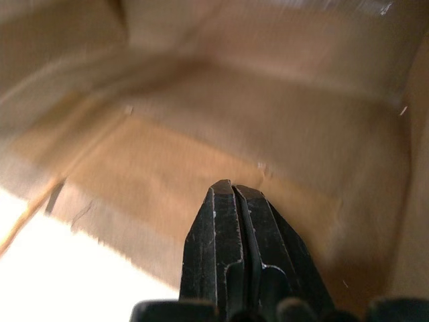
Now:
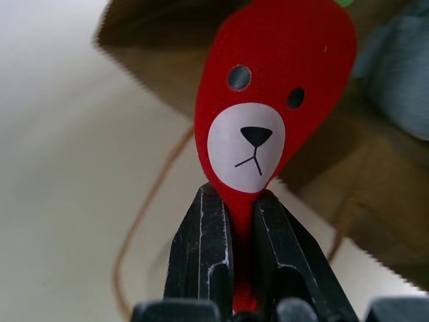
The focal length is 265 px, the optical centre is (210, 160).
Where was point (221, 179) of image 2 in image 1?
moved
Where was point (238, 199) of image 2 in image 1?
moved
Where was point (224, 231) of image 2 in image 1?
on the gripper
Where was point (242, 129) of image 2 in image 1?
out of view
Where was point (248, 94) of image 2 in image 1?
moved
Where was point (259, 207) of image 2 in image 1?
on the gripper
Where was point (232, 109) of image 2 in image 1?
out of view
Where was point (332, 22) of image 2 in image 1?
out of view
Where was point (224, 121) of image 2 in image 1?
out of view
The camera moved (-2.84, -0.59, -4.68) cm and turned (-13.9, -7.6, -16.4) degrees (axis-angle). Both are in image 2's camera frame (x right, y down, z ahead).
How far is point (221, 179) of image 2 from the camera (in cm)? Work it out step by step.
In image 1: it moved, so can't triangulate
Estimated depth ≈ 7.5 cm
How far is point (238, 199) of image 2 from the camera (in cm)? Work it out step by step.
In image 1: it moved, so can't triangulate
Estimated depth ≈ 7.7 cm
